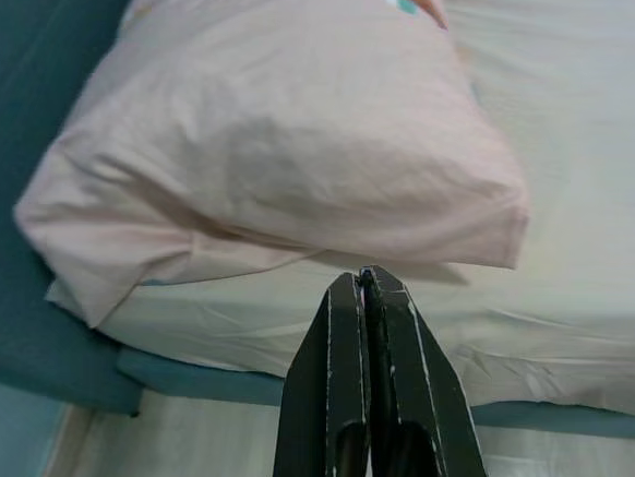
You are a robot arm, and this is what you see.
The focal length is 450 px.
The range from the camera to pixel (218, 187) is 33.8 centimeters.
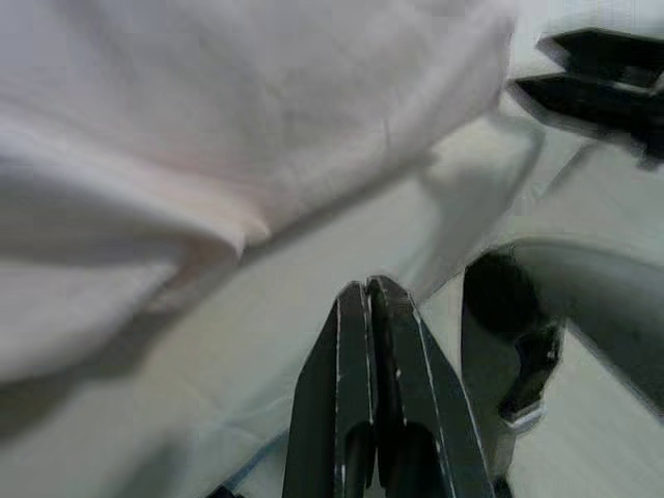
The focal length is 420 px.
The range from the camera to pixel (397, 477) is 6.9 centimeters.
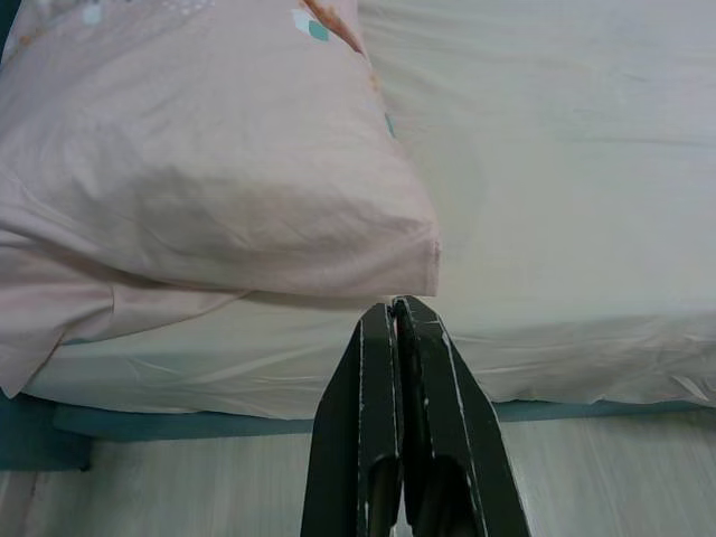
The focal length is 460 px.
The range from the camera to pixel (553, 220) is 44.0 centimeters.
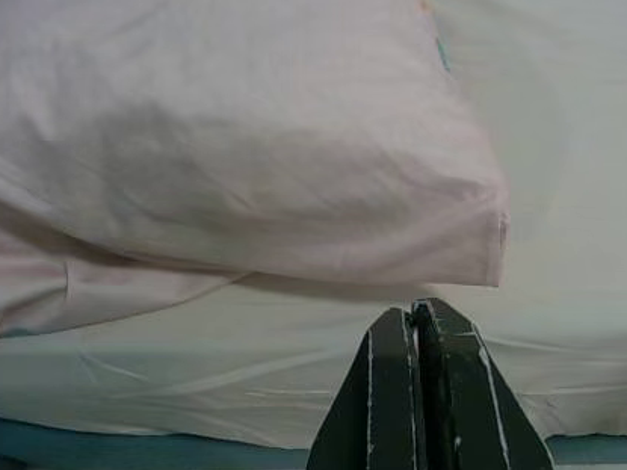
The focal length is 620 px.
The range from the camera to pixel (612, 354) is 39.7 centimeters.
